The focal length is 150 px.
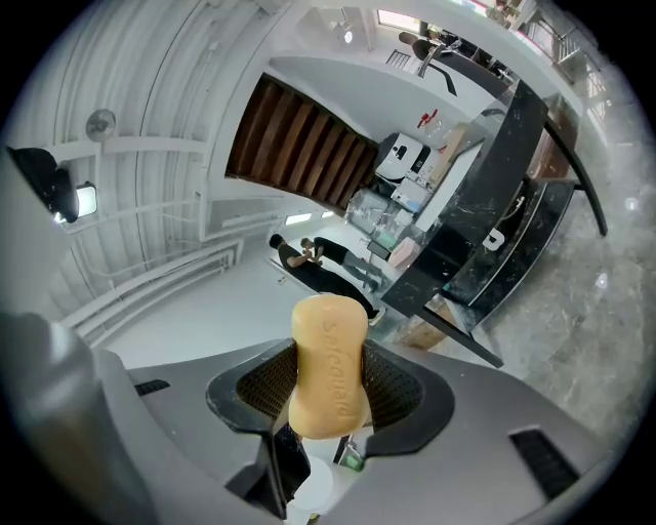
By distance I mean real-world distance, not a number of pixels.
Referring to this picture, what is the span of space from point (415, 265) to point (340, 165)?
231.8 centimetres

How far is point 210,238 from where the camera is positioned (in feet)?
5.040

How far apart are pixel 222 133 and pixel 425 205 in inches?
69.78

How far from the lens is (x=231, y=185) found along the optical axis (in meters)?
1.519

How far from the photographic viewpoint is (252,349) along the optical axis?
75 mm

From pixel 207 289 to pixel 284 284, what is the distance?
1.137 m

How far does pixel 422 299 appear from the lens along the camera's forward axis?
0.488m

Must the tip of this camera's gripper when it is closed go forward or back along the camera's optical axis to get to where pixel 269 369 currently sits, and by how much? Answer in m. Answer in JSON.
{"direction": "back", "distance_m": 0.040}

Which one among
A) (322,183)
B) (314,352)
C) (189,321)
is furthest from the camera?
(322,183)

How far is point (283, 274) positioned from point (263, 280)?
1.252ft

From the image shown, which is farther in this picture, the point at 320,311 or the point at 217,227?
the point at 217,227

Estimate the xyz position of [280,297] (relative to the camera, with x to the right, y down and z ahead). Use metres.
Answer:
(-0.721, 0.521, 2.218)

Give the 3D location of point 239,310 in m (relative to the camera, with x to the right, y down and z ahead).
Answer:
(-1.149, 0.607, 1.784)

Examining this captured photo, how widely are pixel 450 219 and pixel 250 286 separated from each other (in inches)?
91.98

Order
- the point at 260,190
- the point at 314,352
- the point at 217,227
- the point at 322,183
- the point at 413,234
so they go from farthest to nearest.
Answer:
the point at 322,183, the point at 260,190, the point at 217,227, the point at 413,234, the point at 314,352

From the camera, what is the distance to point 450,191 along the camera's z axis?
477mm

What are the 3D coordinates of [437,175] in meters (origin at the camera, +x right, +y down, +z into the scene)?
(0.607, -0.488, 0.695)

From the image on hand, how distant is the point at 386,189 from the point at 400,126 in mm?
1015

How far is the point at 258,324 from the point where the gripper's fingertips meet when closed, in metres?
2.019

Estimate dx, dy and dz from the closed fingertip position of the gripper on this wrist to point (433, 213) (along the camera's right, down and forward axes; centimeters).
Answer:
(41.6, -24.6, 41.9)

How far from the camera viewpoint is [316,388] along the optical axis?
82mm

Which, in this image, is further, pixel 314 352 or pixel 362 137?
pixel 362 137

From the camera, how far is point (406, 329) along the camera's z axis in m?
1.141

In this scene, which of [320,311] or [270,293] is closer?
[320,311]

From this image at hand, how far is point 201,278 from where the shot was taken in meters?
1.698

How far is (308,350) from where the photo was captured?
3.44 inches

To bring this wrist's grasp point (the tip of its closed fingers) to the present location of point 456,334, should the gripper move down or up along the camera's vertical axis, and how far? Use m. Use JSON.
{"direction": "down", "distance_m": 0.239}
